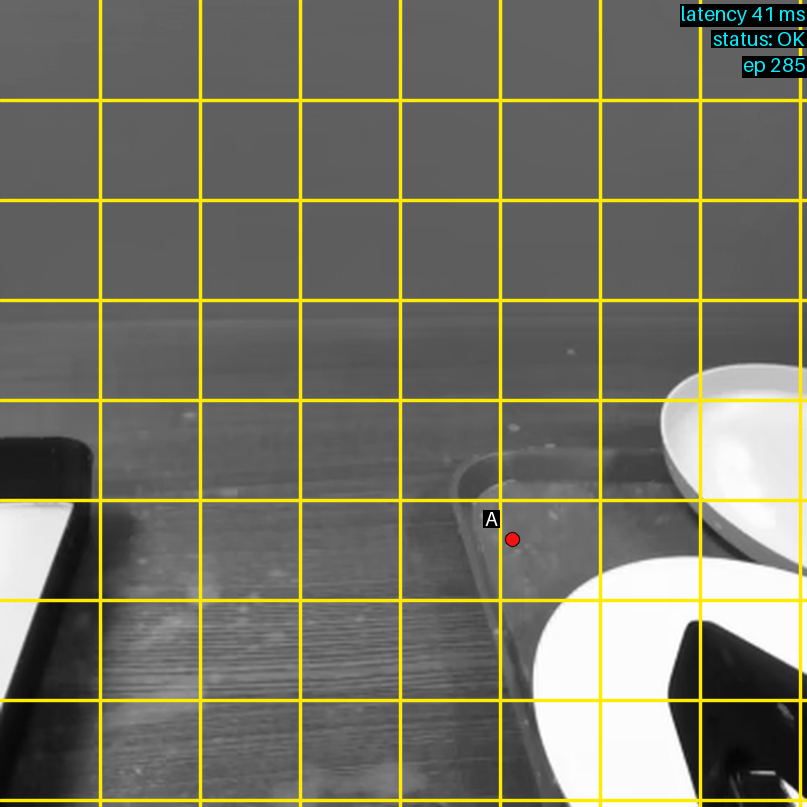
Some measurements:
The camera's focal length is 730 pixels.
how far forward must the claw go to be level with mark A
23.2cm
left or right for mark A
Right
